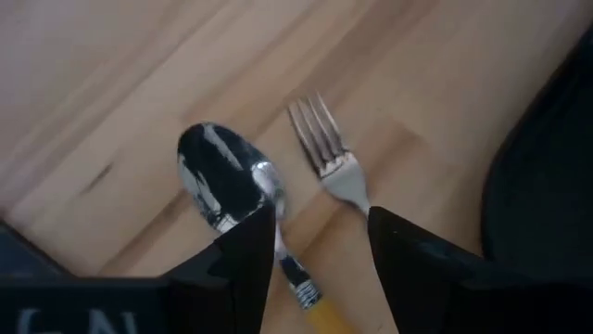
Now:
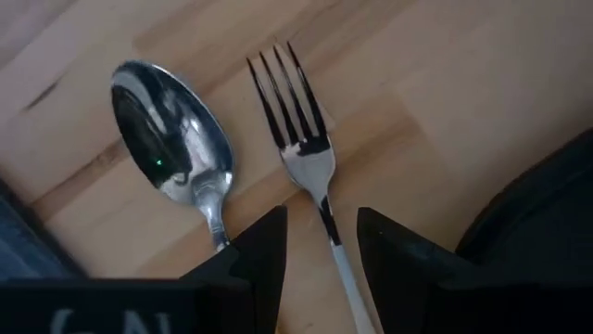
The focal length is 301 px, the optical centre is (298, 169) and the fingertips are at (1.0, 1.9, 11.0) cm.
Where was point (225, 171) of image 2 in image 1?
[276, 201]
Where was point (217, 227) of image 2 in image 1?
[282, 253]
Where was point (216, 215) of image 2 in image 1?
[279, 242]
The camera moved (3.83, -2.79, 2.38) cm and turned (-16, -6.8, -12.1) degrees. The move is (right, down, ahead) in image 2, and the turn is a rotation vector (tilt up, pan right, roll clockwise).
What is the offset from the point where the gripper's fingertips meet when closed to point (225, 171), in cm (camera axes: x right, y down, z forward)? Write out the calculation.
Match in image 1: (276, 201)
Lens distortion: small
Corrected for the turn = (276, 201) rotated by (16, 6.8, 12.1) degrees = (314, 115)
Disparity in x = 314 - 225 = 89 px
Pixels from centre = 314 - 298 = 16 px
Depth = (focal length * move right - pixels from centre * move ahead) / disparity = (301 * 3.83 - 16 * 2.38) / 89 = (1152.83 - 38.08) / 89 = 1114.75 / 89 = 12.5 cm
Right of the camera = (x - centre x) * depth / focal length = (225 - 298) * 12.5 / 301 = -3.0 cm
Down from the camera = (y - centre y) * depth / focal length = (171 - 169) * 12.5 / 301 = 0.1 cm
From the fingertips = (right, down, depth) - fingertips = (-3.0, 0.1, 12.5) - (1.0, 1.9, 11.0) = (-4.0, -1.8, 1.5) cm
Between the fingers? no
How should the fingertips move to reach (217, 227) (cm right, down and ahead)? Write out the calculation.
Match in image 1: (282, 253)
Lens distortion: small
Corrected for the turn = (282, 253) rotated by (16, 6.8, 12.1) degrees = (310, 166)
Disparity in x = 310 - 217 = 93 px
Pixels from centre = 310 - 298 = 12 px
Depth = (focal length * move right - pixels from centre * move ahead) / disparity = (301 * 3.83 - 12 * 2.38) / 93 = (1152.83 - 28.56) / 93 = 1124.27 / 93 = 12.1 cm
Right of the camera = (x - centre x) * depth / focal length = (217 - 298) * 12.1 / 301 = -3.3 cm
Down from the camera = (y - centre y) * depth / focal length = (227 - 169) * 12.1 / 301 = 2.3 cm
From the fingertips = (right, down, depth) - fingertips = (-3.3, 2.3, 12.1) - (1.0, 1.9, 11.0) = (-4.3, 0.4, 1.1) cm
Between the fingers? maybe
